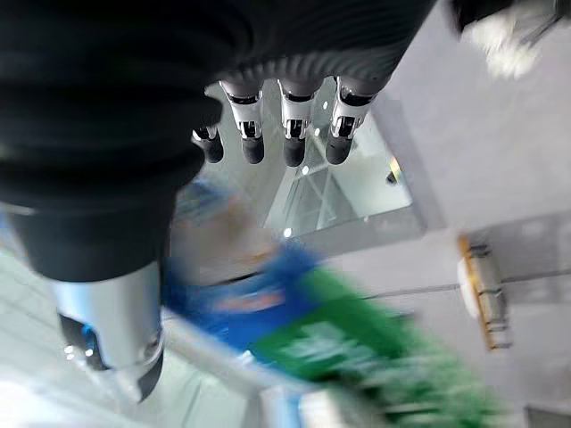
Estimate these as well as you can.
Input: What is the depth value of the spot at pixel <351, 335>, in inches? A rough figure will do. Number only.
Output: 5
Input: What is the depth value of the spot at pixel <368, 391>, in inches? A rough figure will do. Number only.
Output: 5
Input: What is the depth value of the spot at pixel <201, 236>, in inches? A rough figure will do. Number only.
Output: 5
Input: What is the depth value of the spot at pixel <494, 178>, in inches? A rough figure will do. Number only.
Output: 18
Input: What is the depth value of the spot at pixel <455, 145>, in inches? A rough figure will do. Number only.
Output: 18
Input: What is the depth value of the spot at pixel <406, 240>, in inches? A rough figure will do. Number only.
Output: 24
